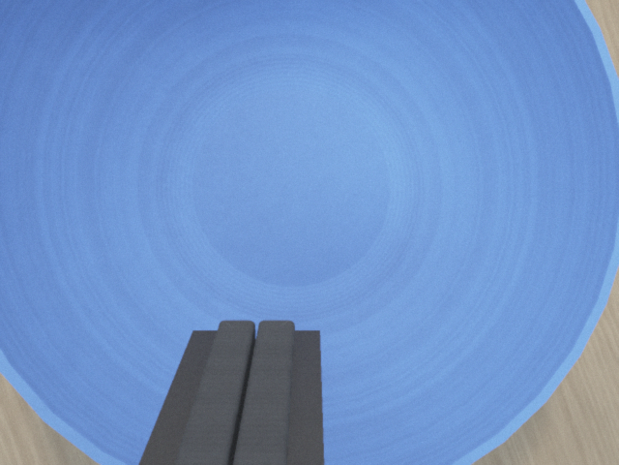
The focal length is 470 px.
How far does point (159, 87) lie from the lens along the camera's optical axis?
177 millimetres

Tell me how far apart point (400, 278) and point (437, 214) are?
0.030 metres

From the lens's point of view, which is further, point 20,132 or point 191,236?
point 191,236

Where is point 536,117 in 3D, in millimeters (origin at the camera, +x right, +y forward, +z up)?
(80, 165, 40)

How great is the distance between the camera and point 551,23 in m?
0.150

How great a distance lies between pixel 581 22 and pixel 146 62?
145mm

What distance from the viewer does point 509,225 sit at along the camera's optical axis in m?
0.172

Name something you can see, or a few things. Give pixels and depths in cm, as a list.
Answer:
- bowl (307, 207): 19.1 cm

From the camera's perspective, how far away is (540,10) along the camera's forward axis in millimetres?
151

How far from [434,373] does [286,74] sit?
12.8cm

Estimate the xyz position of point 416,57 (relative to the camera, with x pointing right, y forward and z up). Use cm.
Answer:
(4.2, 18.3, 6.8)

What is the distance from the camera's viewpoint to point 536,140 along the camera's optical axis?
0.545 ft

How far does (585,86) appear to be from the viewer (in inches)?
5.84

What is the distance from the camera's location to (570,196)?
0.513 feet

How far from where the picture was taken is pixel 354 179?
19.3cm

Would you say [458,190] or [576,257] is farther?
[458,190]

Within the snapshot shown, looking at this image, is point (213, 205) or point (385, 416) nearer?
point (385, 416)

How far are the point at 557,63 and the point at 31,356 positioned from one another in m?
0.183
